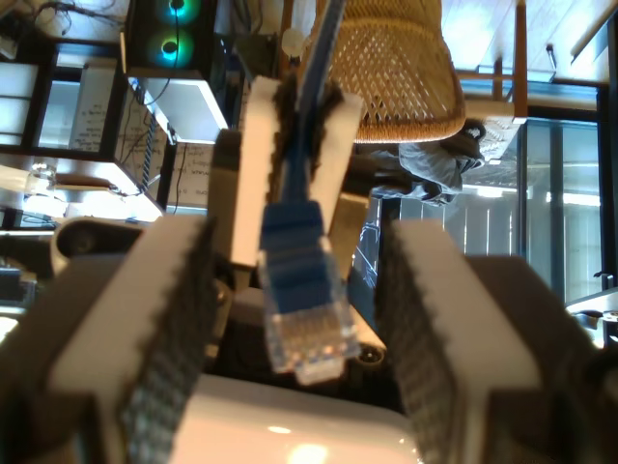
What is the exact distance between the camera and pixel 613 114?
7.367ft

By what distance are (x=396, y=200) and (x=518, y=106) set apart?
0.775 meters

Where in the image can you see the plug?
(304, 324)

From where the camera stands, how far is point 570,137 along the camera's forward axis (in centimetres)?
281.3

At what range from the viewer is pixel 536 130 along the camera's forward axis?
2.828 m

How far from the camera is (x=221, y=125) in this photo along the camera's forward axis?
194.3 cm

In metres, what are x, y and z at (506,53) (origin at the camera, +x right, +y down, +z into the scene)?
(0.743, -0.677, 2.207)

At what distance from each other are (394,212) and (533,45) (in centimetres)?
82.9

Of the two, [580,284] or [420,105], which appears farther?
[580,284]

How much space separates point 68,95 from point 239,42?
98.0 centimetres

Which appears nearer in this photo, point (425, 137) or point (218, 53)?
point (425, 137)

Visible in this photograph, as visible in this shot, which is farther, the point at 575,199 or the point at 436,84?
the point at 575,199

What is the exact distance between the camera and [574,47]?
217.6 cm

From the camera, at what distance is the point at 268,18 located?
2138mm

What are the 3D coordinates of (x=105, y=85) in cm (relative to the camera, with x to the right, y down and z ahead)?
(-83.3, -62.2, 245.4)

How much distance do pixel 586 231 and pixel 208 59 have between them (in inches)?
77.72

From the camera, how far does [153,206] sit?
81.81 inches

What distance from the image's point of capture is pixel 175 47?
167.9 cm
